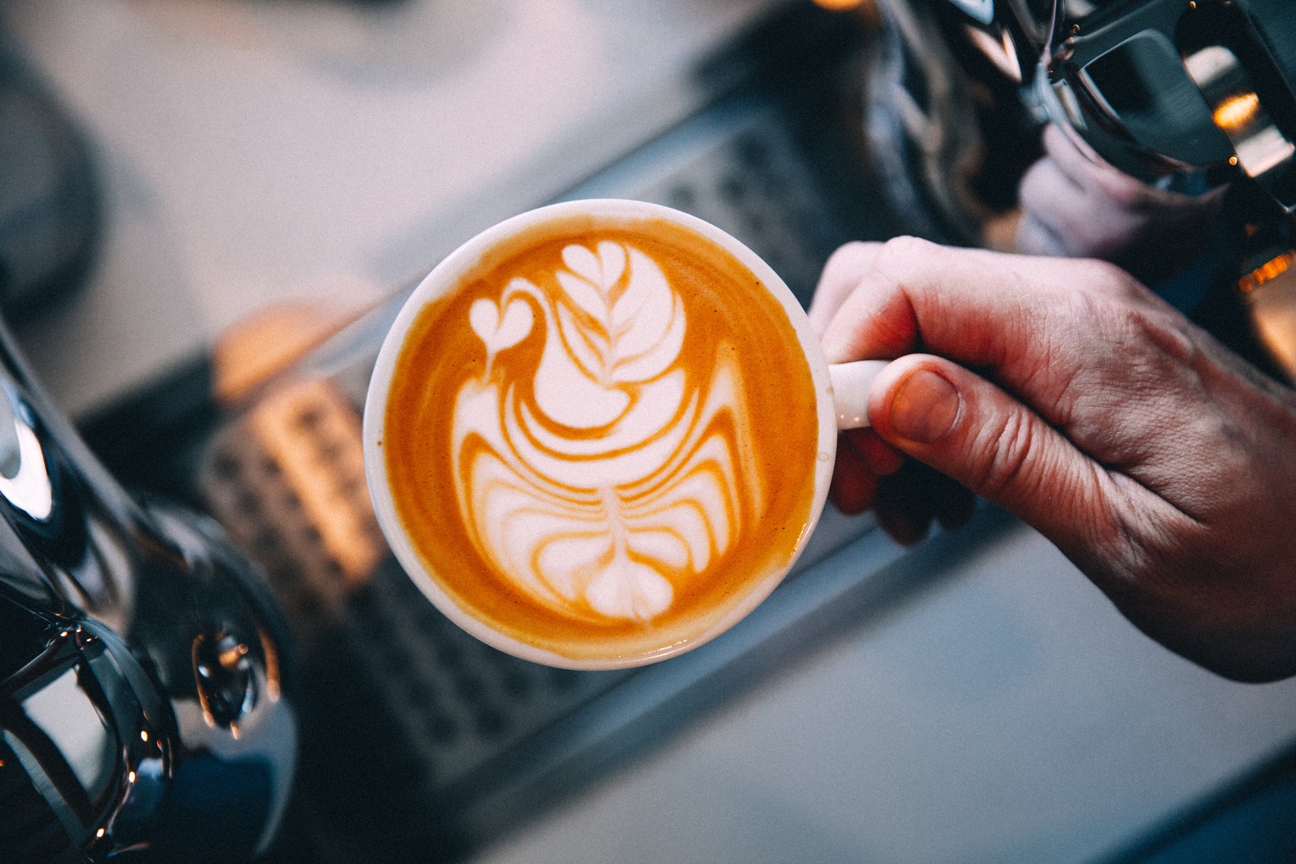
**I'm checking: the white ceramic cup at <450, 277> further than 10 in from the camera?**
No.

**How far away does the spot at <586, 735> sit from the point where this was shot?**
About 23.5 cm.

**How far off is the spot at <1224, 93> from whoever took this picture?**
Depth: 17.8 cm.

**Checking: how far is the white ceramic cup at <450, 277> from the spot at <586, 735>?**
Just about 12.3 cm.

